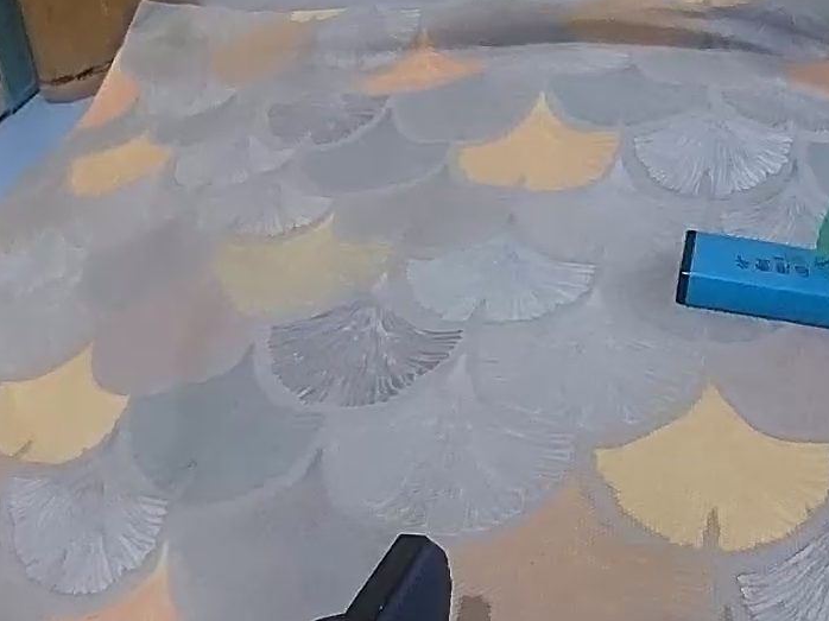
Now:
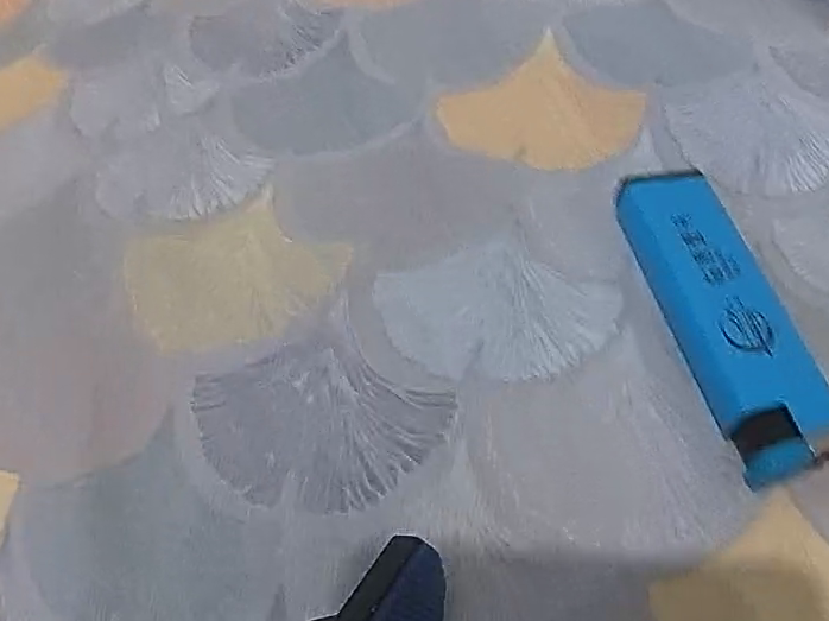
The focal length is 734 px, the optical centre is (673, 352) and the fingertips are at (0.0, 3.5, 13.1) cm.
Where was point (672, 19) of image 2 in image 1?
[641, 79]
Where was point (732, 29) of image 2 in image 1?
[690, 81]
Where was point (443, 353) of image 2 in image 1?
[455, 307]
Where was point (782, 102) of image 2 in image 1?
[727, 128]
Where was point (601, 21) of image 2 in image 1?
[584, 86]
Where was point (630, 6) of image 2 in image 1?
[607, 73]
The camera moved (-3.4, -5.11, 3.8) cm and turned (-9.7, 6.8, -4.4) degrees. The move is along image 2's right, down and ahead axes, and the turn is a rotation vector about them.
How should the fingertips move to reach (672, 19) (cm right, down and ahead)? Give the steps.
In image 1: (641, 79)
Lens distortion: noticeable, but triangulation still works here
With the camera's turn undone = (641, 79) rotated by (9.7, -6.8, 4.4) degrees = (575, -83)
Disparity in y = -83 - 19 = -102 px
Pixels from centre = -83 - 352 = -435 px
Depth = (focal length × move down - pixels from centre × move ahead) / disparity = (734 × (-5.11) - (-435) × 3.8) / (-102) = (-3750.74 - (-1653)) / (-102) = -2097.74 / (-102) = 20.6 cm
Right of the camera ≈ 0.0 cm
Down from the camera ≈ -10.1 cm
From the fingertips = (right, down, depth) - fingertips = (0.0, -10.1, 20.6) - (0.0, 3.5, 13.1) = (0.0, -13.6, 7.5) cm
Between the fingers? no
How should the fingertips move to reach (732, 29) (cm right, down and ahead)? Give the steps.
In image 1: (690, 81)
Lens distortion: noticeable, but triangulation still works here
With the camera's turn undone = (690, 81) rotated by (9.7, -6.8, 4.4) degrees = (628, -73)
Disparity in x = 628 - 732 = -104 px
Pixels from centre = 628 - 673 = -45 px
Depth = (focal length × move right - pixels from centre × move ahead) / disparity = (734 × (-3.4) - (-45) × 3.8) / (-104) = (-2495.6 - (-171)) / (-104) = -2324.6 / (-104) = 22.4 cm
Right of the camera ≈ 1.9 cm
Down from the camera ≈ -10.6 cm
From the fingertips = (right, down, depth) - fingertips = (1.9, -10.6, 22.4) - (0.0, 3.5, 13.1) = (1.9, -14.1, 9.3) cm
Between the fingers? no
